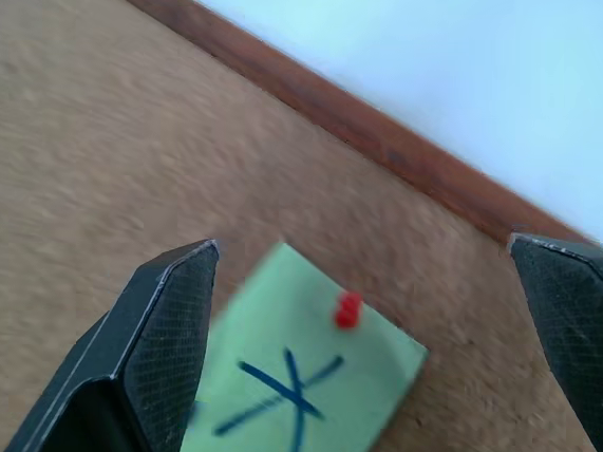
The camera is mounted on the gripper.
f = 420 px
- distance from camera to the red pushpin at (346, 307) (centimeters): 12.2
- distance from camera to point (395, 180) (centimeters): 14.1
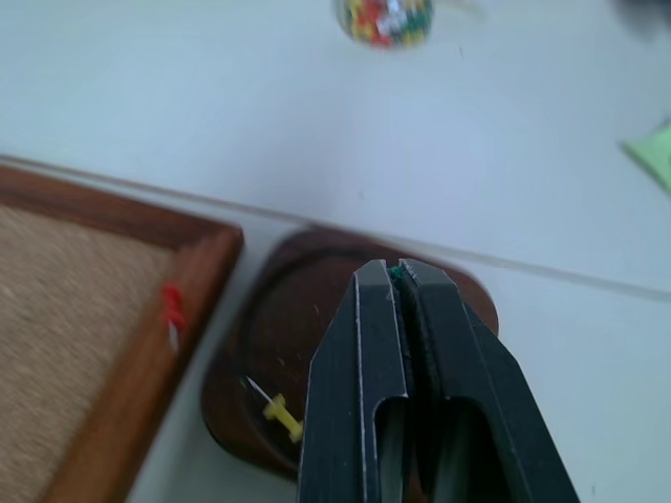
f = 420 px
- distance from camera to the yellow pushpin at (281, 414) (centimeters): 13.4
- distance from camera to the red pushpin at (170, 308) (centimeters): 14.7
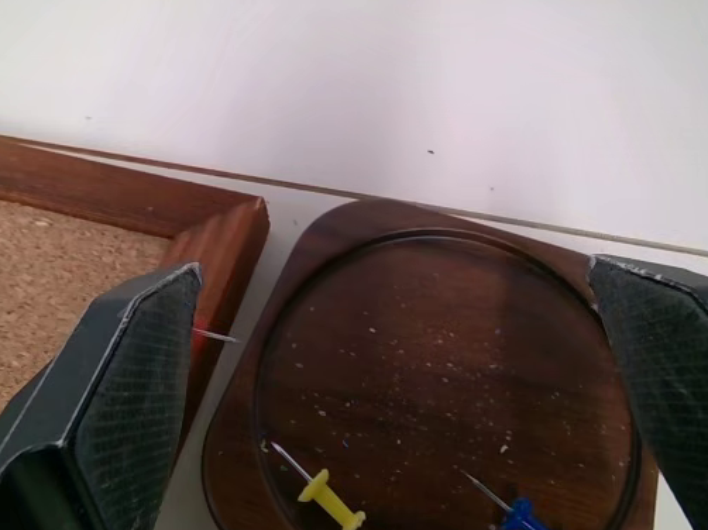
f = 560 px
- distance from camera to the yellow pushpin at (329, 494) (centimeters): 12.1
- distance from camera to the dark brown tray at (440, 337) (centimeters): 14.2
